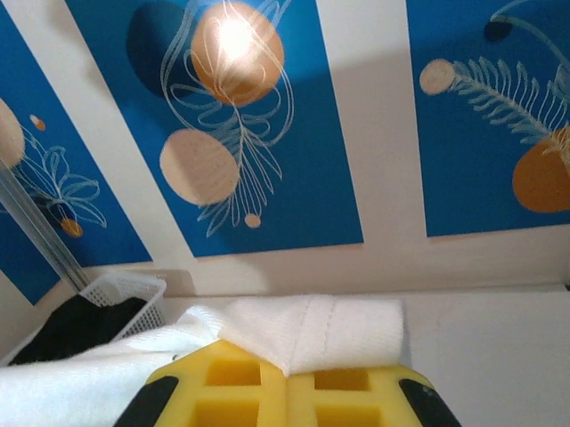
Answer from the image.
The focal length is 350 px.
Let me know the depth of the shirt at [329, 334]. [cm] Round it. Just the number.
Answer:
7
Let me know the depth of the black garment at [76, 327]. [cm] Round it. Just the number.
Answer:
83
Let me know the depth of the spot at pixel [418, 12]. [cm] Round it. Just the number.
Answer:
49
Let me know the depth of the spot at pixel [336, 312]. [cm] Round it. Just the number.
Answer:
7
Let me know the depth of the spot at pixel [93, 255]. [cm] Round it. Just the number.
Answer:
94
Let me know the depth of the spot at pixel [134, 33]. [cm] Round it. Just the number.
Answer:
59
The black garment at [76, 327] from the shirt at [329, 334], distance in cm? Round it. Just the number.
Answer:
95
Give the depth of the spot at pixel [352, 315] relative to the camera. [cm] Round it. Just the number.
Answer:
7
